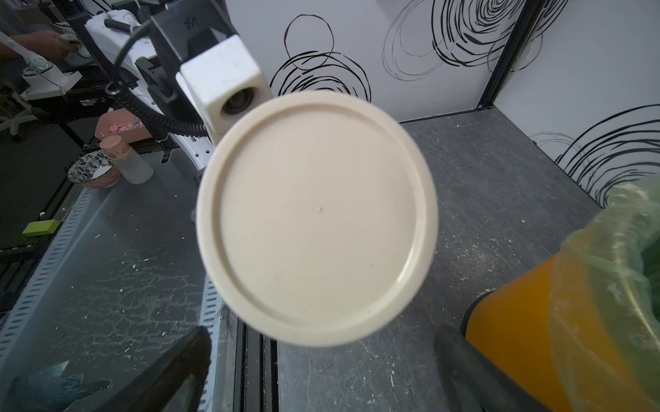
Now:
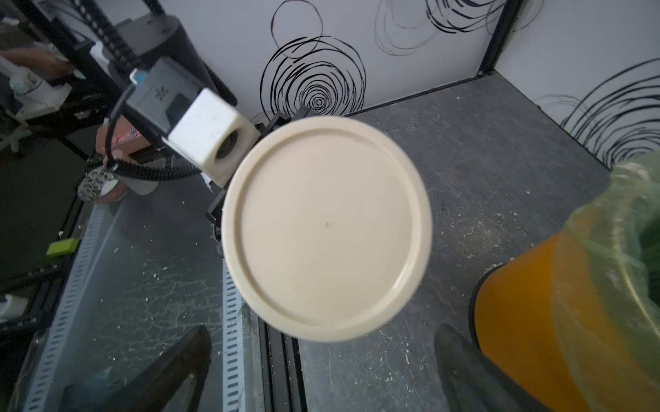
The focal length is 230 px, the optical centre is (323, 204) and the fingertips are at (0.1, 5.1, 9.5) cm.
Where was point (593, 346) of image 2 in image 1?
[594, 367]
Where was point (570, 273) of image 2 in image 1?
[568, 290]
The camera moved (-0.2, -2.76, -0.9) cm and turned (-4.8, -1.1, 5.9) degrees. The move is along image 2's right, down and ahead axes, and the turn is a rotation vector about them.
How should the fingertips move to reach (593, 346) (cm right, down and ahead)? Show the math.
Same point in image 1: (594, 367)
Lens distortion: small
Corrected for the turn = (594, 367) rotated by (4.8, 1.1, -5.9) degrees = (605, 315)
Shift in y = 315 - 346 = -31 px
Pixels from centre = 315 - 204 = 111 px
Depth = (focal length × move down - pixels from centre × move ahead) / shift = (230 × (-2.76) - 111 × (-0.9)) / (-31) = (-634.8 - (-99.9)) / (-31) = -534.9 / (-31) = 17.3 cm
Right of the camera ≈ 20.4 cm
Down from the camera ≈ 10.0 cm
Offset = (right, down, depth) - fingertips = (20.4, 10.0, 17.3) - (0.1, 5.1, 9.5) = (20.3, 4.9, 7.8) cm
Would closing now pinch that exact spot? no
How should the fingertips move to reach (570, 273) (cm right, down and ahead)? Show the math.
Same point in image 1: (568, 290)
Lens distortion: small
Corrected for the turn = (568, 290) rotated by (4.8, 1.1, -5.9) degrees = (578, 245)
Shift in y = 245 - 273 = -28 px
Pixels from centre = 245 - 204 = 41 px
Depth = (focal length × move down - pixels from centre × move ahead) / shift = (230 × (-2.76) - 41 × (-0.9)) / (-28) = (-634.8 - (-36.9)) / (-28) = -597.9 / (-28) = 21.4 cm
Right of the camera ≈ 23.0 cm
Down from the camera ≈ 6.0 cm
Offset = (right, down, depth) - fingertips = (23.0, 6.0, 21.4) - (0.1, 5.1, 9.5) = (22.9, 0.9, 11.9) cm
Would closing now pinch that exact spot? no
